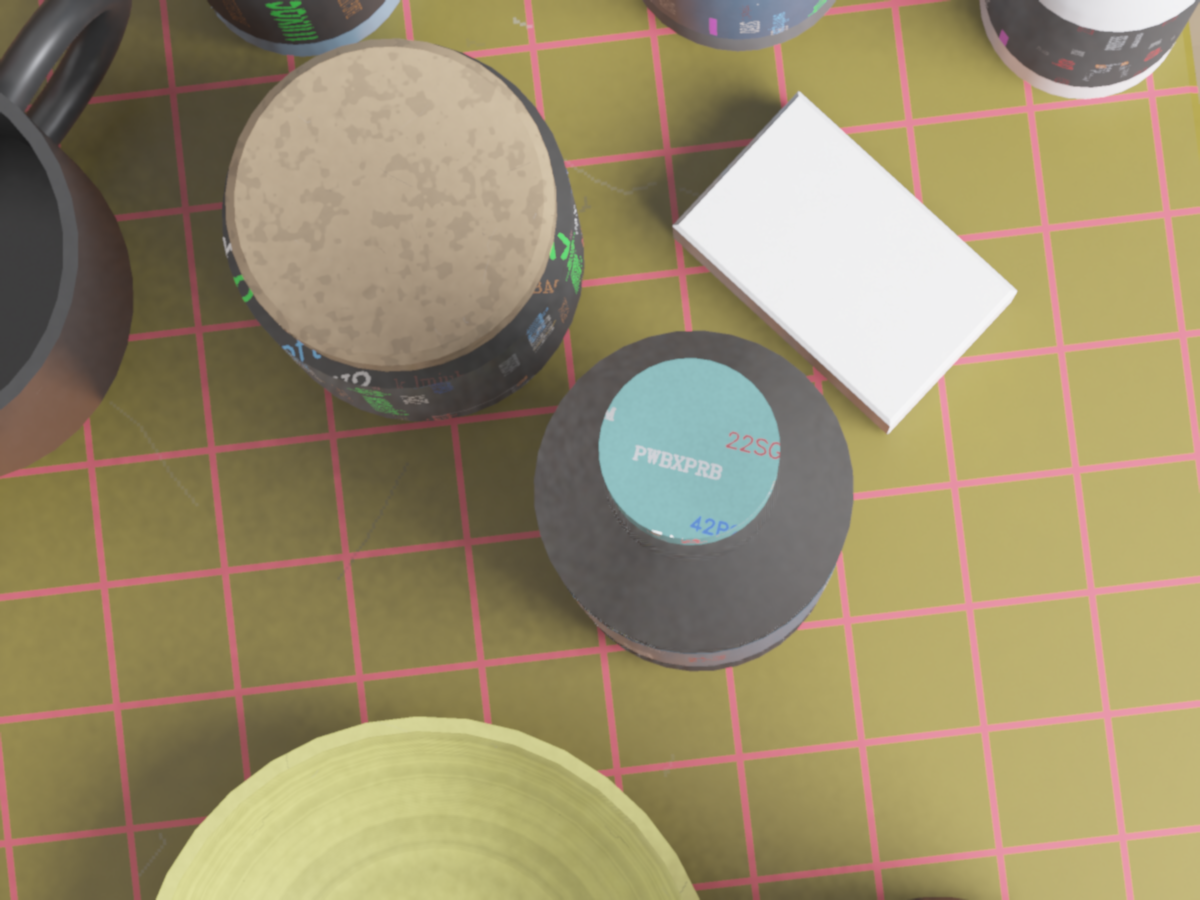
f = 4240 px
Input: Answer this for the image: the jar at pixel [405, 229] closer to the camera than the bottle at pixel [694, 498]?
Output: no
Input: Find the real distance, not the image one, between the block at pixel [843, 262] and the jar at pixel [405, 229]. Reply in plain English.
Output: Roughly 11.8 centimeters in a straight line.
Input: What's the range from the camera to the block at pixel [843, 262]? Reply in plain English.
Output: It's roughly 91.3 centimeters from the lens.
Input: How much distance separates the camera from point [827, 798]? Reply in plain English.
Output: Close to 92.5 centimeters.
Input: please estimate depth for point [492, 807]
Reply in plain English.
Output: Looks like 91.5 centimeters.
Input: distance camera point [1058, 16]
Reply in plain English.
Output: It's about 85.6 centimeters away.
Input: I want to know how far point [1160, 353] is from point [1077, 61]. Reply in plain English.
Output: Roughly 7.6 centimeters.
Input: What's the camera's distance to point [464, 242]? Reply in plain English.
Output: Looks like 83.7 centimeters.
